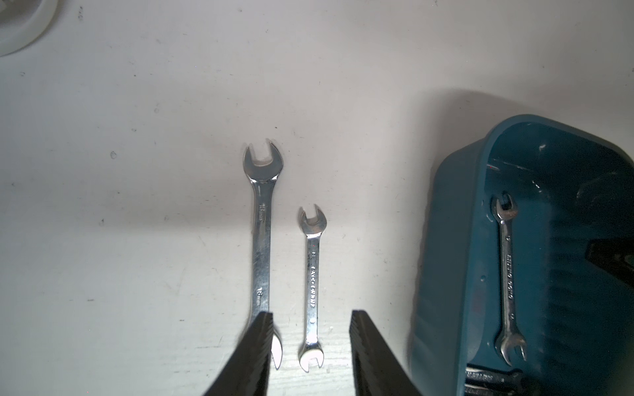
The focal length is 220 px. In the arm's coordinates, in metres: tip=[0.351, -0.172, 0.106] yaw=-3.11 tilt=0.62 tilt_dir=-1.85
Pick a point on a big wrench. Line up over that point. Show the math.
Big wrench: pixel (509, 340)
Going straight down, the gripper lands at: (291, 271)
Offset right in the picture ≈ 0.208 m
Offset up in the picture ≈ -0.068 m
Picture right, in the arm's axes = (cos(yaw), sin(yaw)) = (cos(-3.11), sin(-3.11)) = (-1.000, -0.032)
Picture up, in the arm's axes = (-sin(yaw), cos(yaw)) = (0.032, -1.000)
Move = offset right × picture right + offset up × picture up = 0.208 × (-1.000, -0.032) + (-0.068) × (0.032, -1.000) = (-0.210, 0.061) m
New position = tip + move = (0.351, -0.172) + (-0.210, 0.061) = (0.141, -0.111) m
Length of the move = √((-0.210)² + 0.061²) = 0.219 m
Lined up before the move (within 0.02 m)? 0.219 ≥ 0.02, so no
